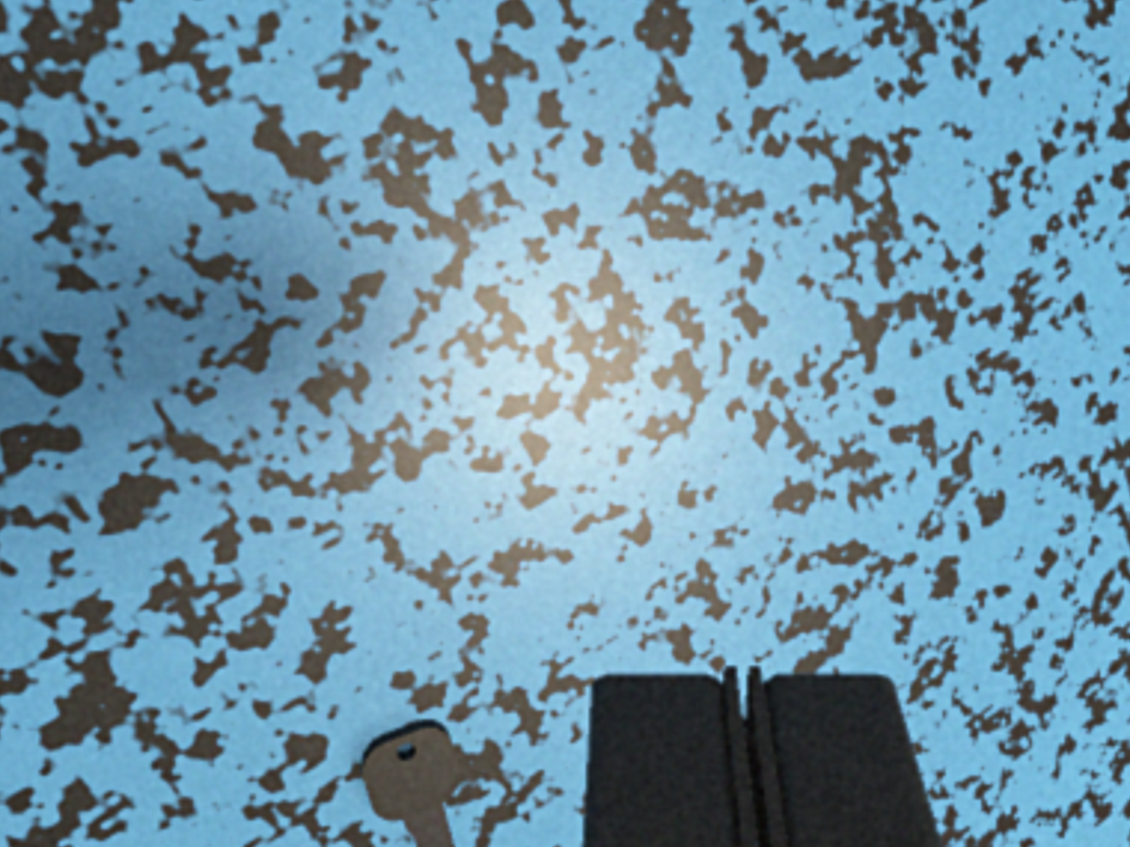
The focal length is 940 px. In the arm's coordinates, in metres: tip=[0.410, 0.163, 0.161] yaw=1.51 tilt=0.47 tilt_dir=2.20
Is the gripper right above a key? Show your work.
Key: pixel (420, 797)
Going straight down, the gripper lands at: (500, 435)
Gap right in the image ≈ -0.020 m
Gap up in the image ≈ -0.076 m
Image right, in the arm's axes = (cos(yaw), sin(yaw)) = (cos(1.51), sin(1.51)) = (0.061, 0.998)
Image up, in the arm's axes = (-sin(yaw), cos(yaw)) = (-0.998, 0.061)
Move = gap right × image right + gap up × image up = -0.020 × (0.061, 0.998) + (-0.076) × (-0.998, 0.061) = (0.075, -0.025) m
Goal = tip + move = (0.410, 0.163) + (0.075, -0.025) = (0.485, 0.138) m
Length of the move = √(0.075² + (-0.025)²) = 0.079 m
Lined up (within 0.02 m)? 0.079 ≥ 0.02, so no
